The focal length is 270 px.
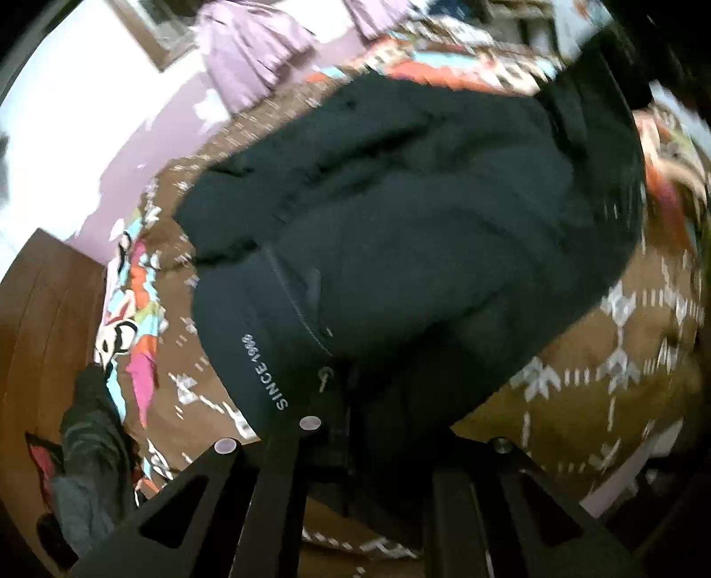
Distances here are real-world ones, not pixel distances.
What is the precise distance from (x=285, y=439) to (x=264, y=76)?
1.211 meters

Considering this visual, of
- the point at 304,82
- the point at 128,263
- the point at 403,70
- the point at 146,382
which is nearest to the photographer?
the point at 146,382

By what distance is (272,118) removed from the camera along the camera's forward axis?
70.3 cm

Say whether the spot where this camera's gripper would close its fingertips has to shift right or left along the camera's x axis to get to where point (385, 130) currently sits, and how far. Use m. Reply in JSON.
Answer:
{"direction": "right", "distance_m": 0.033}

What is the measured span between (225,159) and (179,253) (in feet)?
0.649

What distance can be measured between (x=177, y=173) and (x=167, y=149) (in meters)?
0.384

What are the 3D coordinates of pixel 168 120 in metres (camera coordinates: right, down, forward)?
(-0.795, -0.755, 0.747)

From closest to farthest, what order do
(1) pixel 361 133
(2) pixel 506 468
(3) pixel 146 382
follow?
(2) pixel 506 468 → (1) pixel 361 133 → (3) pixel 146 382

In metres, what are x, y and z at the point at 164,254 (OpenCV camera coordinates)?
(-0.409, -0.094, 0.465)

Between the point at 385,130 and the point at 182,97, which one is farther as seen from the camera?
the point at 182,97

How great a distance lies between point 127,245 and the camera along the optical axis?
699mm

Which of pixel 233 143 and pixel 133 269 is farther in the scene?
pixel 233 143

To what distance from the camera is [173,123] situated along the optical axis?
771 millimetres

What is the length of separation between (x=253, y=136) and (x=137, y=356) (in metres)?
0.697

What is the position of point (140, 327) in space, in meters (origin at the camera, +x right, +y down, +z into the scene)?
(-0.474, 0.061, 0.453)

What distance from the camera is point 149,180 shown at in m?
0.859

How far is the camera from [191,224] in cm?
34.0

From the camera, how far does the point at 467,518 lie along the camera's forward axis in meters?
0.041

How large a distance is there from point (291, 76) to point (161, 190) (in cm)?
77.7

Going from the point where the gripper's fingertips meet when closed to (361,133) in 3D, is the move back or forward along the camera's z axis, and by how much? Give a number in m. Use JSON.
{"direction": "forward", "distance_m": 0.132}

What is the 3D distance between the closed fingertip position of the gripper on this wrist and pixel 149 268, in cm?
69.3

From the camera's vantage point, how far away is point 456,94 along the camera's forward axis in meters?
0.268

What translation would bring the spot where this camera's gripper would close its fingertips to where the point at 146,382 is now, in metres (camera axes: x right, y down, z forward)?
(-0.371, 0.112, 0.224)

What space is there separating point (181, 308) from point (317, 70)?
1255 mm

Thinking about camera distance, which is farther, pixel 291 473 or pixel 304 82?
pixel 304 82

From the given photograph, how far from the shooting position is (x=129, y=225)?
0.714 m

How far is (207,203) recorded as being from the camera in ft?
1.174
